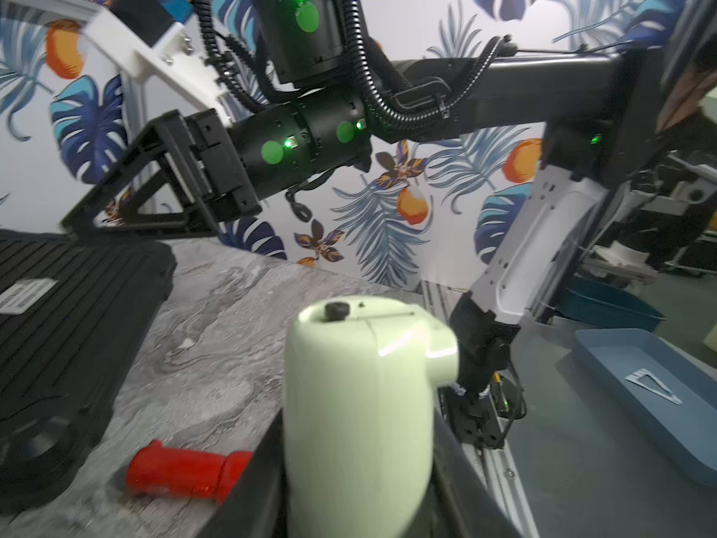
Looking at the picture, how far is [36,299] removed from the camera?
367 mm

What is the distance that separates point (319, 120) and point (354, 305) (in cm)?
17.4

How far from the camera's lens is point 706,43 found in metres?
0.475

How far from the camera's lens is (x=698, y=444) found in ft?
1.593

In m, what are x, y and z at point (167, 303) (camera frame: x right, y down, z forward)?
(-0.330, 0.054, 0.526)

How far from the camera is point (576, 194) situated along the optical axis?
1.145 feet

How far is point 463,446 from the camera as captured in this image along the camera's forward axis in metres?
0.421

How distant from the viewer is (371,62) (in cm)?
21.7

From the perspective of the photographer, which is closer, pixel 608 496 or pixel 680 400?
pixel 608 496

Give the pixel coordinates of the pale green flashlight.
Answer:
(356, 409)

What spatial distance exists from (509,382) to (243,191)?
49.2cm

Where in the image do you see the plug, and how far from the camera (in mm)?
(391, 321), 74 mm

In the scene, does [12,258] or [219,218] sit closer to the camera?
[219,218]

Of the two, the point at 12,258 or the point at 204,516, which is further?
the point at 12,258

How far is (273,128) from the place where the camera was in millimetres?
202

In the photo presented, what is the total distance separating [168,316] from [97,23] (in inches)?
16.63

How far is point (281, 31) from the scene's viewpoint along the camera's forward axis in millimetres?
199

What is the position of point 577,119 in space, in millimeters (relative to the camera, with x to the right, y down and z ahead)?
(227, -145, 302)

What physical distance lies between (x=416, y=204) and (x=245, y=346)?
0.458 meters
